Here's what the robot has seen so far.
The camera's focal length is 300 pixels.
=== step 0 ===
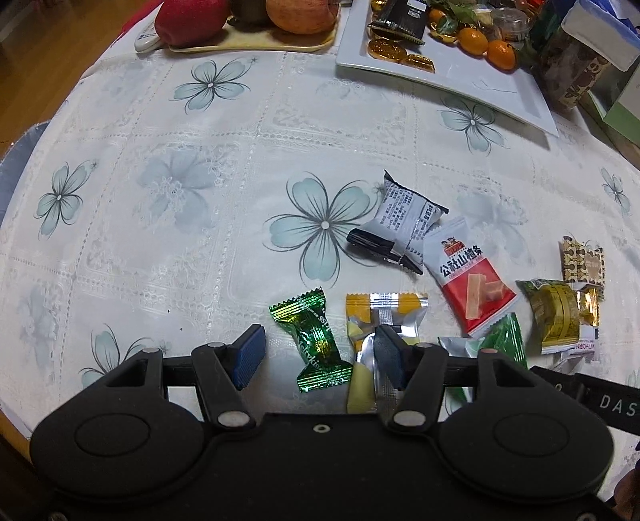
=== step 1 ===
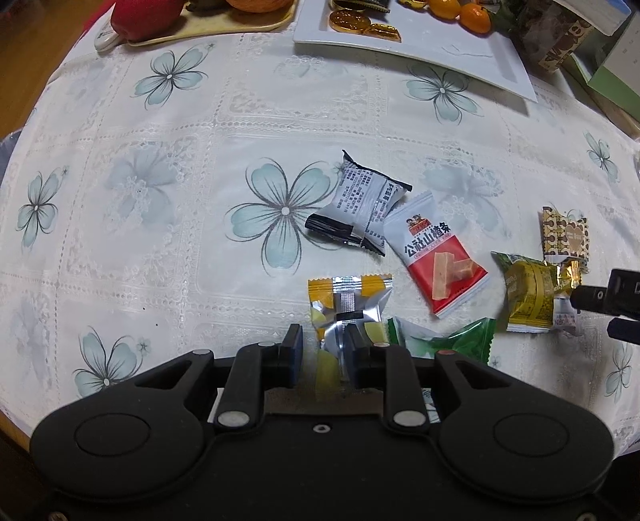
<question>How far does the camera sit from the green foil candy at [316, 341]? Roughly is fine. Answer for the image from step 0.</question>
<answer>16 centimetres</answer>
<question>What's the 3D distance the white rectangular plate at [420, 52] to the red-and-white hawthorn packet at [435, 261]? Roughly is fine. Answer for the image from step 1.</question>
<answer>19 centimetres</answer>
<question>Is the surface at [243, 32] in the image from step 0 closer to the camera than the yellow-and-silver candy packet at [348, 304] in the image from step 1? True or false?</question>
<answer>false</answer>
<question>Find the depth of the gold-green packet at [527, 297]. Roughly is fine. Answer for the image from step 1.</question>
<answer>17 centimetres</answer>
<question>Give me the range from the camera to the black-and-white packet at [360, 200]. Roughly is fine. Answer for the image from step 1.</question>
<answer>17 centimetres</answer>
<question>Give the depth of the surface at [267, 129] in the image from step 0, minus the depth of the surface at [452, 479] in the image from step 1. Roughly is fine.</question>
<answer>18 centimetres</answer>
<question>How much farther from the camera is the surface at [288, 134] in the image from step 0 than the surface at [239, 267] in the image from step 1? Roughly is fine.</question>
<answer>3 centimetres</answer>
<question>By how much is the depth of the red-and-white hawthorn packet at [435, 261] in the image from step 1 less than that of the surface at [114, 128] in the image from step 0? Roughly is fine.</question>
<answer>3 centimetres</answer>
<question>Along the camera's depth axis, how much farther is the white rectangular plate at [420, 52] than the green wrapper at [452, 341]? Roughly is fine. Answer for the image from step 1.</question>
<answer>5 centimetres</answer>
